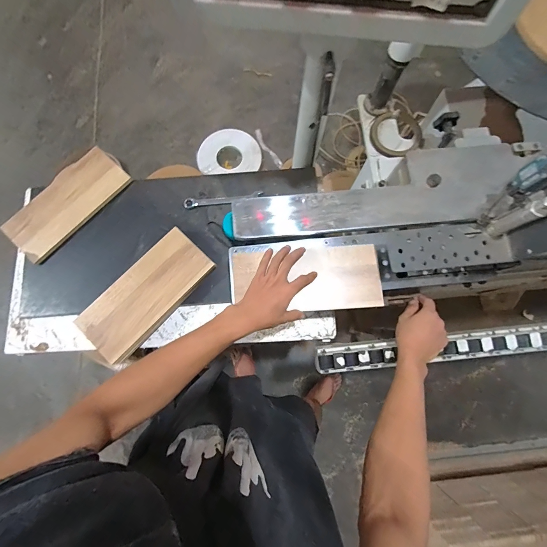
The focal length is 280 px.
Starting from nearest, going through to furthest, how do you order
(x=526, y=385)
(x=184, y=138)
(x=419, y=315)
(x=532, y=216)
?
(x=532, y=216), (x=419, y=315), (x=526, y=385), (x=184, y=138)

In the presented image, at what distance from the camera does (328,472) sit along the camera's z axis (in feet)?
4.233

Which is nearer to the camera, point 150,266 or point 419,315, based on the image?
point 419,315

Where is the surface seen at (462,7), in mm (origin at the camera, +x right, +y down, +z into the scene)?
(215, -304, 324)

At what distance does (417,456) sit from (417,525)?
3.19 inches

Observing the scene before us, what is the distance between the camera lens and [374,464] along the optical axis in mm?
403

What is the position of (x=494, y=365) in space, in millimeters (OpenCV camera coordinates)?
(1108, 463, 1426)

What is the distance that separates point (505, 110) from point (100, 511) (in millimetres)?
1398

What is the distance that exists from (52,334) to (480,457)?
162.9 cm

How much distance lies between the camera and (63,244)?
67.9 centimetres

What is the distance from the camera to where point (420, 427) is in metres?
0.430

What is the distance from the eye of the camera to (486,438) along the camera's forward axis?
1334 millimetres

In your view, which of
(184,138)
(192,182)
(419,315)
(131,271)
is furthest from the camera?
(184,138)

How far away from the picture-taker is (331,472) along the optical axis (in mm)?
1290

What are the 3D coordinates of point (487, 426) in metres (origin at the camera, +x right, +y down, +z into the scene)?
(1.022, 0.729, 1.353)

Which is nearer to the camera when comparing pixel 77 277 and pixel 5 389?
pixel 77 277

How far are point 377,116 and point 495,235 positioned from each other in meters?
0.663

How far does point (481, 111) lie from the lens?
993mm

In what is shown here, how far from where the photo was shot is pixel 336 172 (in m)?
1.524

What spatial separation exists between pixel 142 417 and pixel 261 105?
1.933 meters

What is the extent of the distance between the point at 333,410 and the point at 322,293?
1.033 meters

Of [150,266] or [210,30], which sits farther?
[210,30]

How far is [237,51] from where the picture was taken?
1759 mm
